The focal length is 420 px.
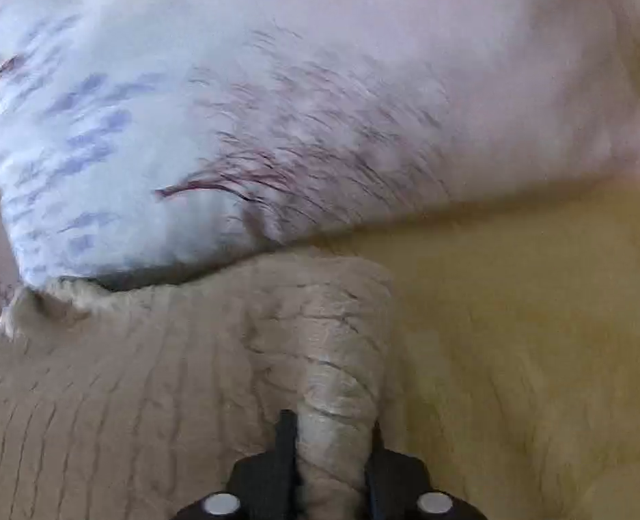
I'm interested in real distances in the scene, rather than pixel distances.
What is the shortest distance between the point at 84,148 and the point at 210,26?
0.286 feet

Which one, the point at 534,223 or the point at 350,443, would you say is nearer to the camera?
the point at 350,443

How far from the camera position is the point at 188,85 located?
16.4 centimetres

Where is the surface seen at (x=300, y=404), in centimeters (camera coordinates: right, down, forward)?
(-0.5, 3.8, 10.7)

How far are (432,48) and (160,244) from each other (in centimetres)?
15.4

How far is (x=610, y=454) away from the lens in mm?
108

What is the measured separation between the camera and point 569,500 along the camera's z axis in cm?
10.3

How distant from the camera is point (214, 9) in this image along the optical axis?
15.0 centimetres

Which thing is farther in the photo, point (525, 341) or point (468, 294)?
point (468, 294)

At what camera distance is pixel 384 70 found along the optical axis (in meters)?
0.155

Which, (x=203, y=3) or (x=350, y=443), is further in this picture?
(x=203, y=3)

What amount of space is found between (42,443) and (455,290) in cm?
18.7

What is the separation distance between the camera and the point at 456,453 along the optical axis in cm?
12.9

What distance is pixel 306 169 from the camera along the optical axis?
7.00 inches

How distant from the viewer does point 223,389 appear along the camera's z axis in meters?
0.124

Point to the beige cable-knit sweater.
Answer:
[167, 366]

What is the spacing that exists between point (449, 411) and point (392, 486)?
6.6 cm

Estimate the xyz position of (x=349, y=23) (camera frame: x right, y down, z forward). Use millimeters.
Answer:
(11, -95, 148)
